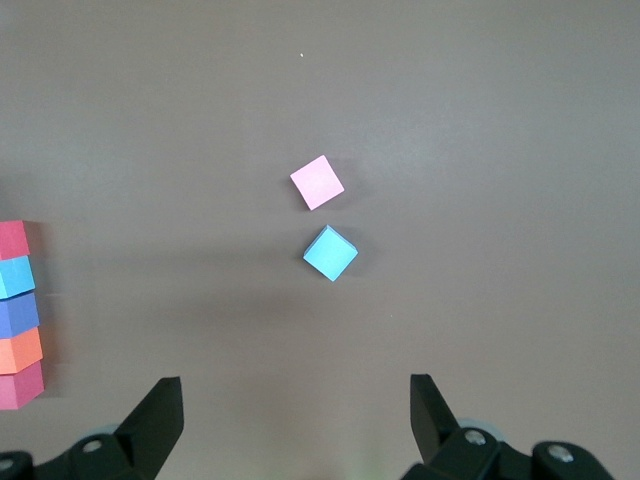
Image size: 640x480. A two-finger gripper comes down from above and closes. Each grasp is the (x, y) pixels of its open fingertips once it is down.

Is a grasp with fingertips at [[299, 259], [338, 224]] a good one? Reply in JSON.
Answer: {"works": true}

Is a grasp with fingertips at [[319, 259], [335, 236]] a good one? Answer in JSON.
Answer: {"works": false, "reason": "too_narrow"}

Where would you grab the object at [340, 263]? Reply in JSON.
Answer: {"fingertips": [[310, 235], [350, 267]]}

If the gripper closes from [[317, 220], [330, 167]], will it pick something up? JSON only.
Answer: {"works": false, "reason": "finger_hits_object"}

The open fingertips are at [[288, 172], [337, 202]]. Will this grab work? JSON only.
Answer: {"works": true}

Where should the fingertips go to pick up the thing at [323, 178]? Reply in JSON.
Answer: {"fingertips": [[296, 196], [339, 169]]}

